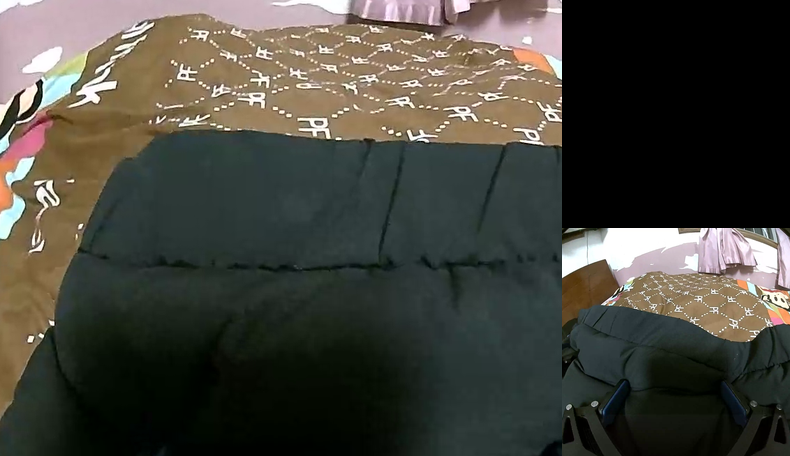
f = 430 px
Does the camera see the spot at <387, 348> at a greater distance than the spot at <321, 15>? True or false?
False.
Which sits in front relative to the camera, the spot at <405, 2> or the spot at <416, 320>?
The spot at <416, 320>.
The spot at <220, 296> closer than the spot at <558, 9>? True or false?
True.
